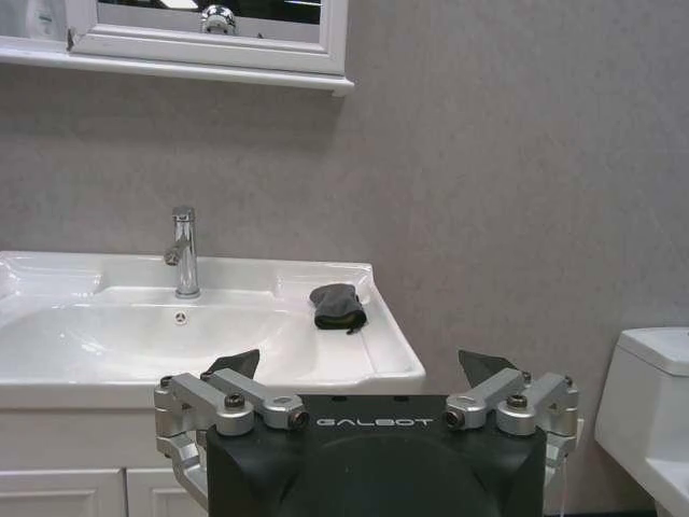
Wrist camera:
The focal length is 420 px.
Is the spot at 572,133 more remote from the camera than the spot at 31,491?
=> yes
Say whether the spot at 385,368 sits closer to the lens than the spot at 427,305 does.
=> yes
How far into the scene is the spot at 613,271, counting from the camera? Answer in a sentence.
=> The camera is 1064 mm from the spot at 613,271.
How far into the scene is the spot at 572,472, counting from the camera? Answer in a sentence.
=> It's roughly 1182 mm from the lens.
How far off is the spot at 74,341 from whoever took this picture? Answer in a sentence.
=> I'd say 799 mm.
